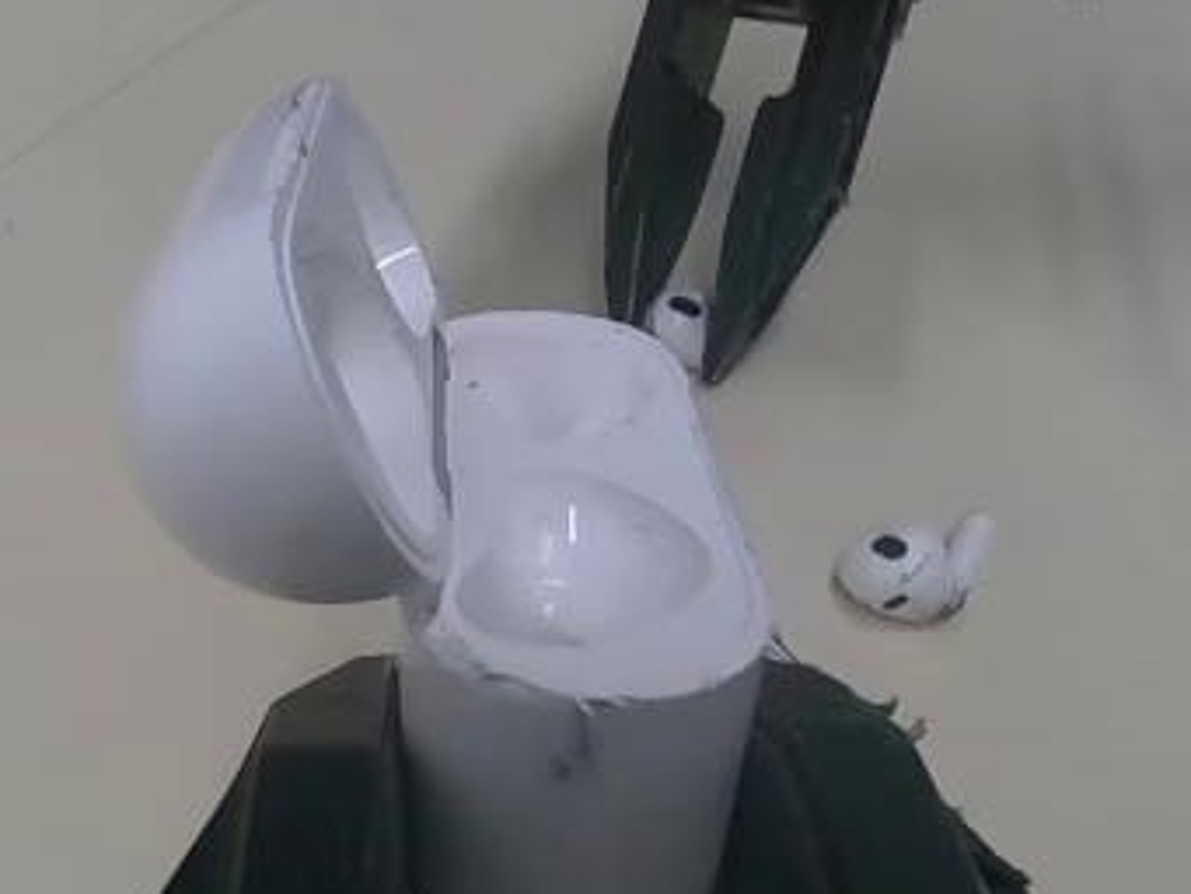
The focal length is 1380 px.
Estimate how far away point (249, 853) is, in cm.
6.9
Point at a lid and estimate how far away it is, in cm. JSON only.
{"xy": [284, 357], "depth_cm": 6.9}
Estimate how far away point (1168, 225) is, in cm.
31.9
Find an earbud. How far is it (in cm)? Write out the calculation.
Location: (899, 574)
Endpoints: (841, 586), (986, 563)
Apparent span = √((986 - 841)² + (586 - 563)²) = 147 px
Real span ≈ 2.4 cm
Distance from the camera = focal length · real span / apparent span = 1380 · 2.4 / 147 = 22.5 cm
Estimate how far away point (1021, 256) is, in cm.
30.7
